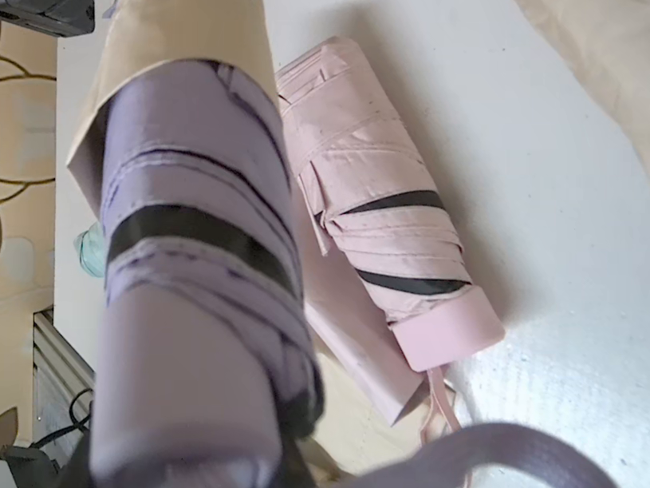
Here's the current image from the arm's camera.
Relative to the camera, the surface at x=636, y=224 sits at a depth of 24.6 centimetres.
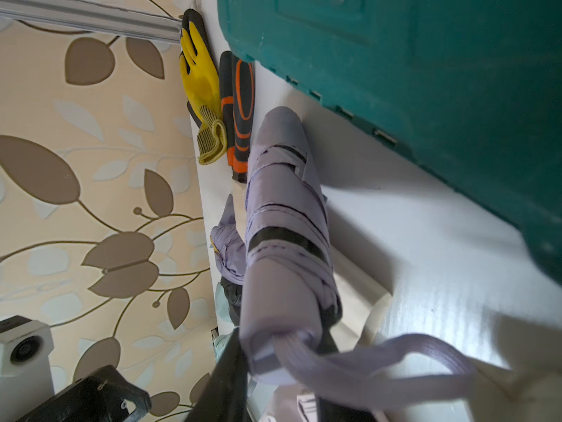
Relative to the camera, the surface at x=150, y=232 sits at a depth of 57.8 centimetres.
